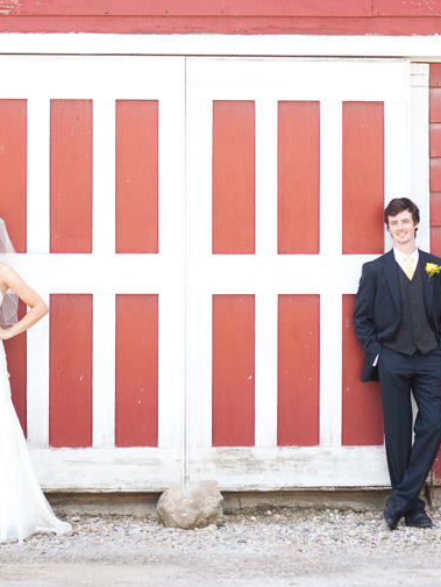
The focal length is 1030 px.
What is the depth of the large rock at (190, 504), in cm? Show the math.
Endpoints: (156, 504), (223, 504)
True span ≈ 34.8 cm
Span in pixels = 223 - 156 = 67 px
Depth = focal length · true span / span in pixels = 1030 · 34.8 / 67 = 535.0 cm
